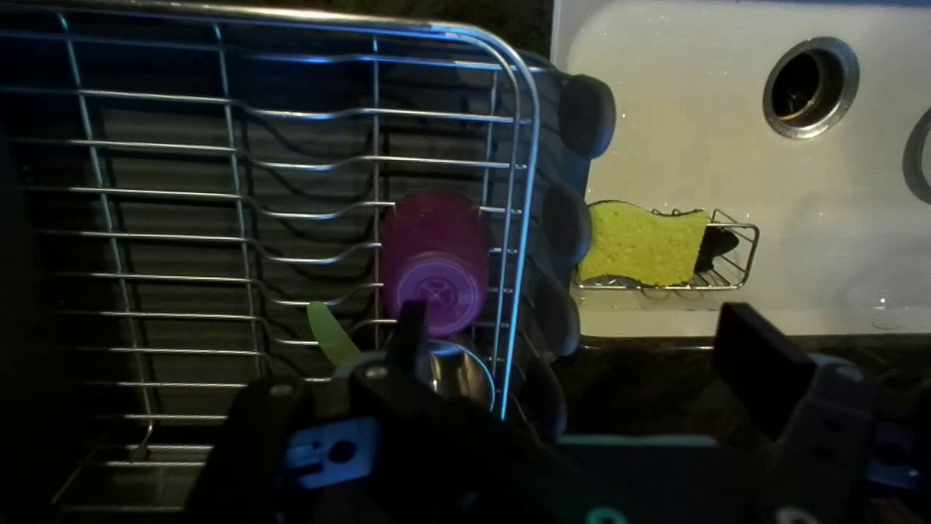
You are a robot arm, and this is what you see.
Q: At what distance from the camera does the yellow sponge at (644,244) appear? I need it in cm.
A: Around 50.0 cm
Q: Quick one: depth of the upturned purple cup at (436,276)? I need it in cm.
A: Around 29.0 cm
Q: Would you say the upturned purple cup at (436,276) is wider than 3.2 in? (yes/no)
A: No
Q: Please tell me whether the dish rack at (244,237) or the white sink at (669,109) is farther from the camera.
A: The white sink
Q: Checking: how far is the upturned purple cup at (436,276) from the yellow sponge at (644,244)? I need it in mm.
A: Around 279 mm
